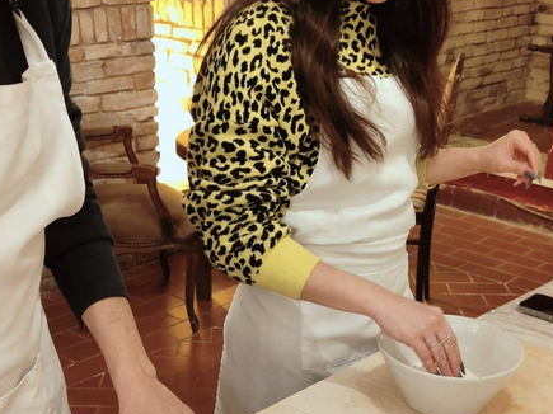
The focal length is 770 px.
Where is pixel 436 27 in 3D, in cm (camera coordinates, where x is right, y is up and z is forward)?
(36, 40, 171)

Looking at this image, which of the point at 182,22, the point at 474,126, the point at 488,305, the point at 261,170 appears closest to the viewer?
the point at 261,170

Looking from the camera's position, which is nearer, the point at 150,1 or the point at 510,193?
the point at 150,1

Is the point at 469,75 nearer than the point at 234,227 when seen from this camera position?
No

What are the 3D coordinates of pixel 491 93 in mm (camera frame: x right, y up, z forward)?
(2022, 1072, 7227)

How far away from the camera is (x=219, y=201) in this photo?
1431 mm

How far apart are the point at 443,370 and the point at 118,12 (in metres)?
3.03

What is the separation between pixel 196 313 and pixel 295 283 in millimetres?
2350

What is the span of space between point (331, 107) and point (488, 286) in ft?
9.34

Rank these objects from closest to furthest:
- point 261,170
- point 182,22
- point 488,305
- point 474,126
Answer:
point 261,170
point 488,305
point 182,22
point 474,126

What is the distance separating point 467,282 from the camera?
4107mm

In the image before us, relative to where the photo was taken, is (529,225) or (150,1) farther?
(529,225)

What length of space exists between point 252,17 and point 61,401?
78cm

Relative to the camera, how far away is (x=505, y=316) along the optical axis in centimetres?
164

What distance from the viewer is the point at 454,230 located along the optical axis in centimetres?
487

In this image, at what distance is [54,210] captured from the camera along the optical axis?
3.72ft

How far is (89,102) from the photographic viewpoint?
384 cm

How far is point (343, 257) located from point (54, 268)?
62 centimetres

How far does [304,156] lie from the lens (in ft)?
4.94

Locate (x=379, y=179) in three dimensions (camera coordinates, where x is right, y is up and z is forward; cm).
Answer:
(21, 6, 159)

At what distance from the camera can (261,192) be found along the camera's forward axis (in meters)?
1.43

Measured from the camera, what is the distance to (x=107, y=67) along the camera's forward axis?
385 centimetres

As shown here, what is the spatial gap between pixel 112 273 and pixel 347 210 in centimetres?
55
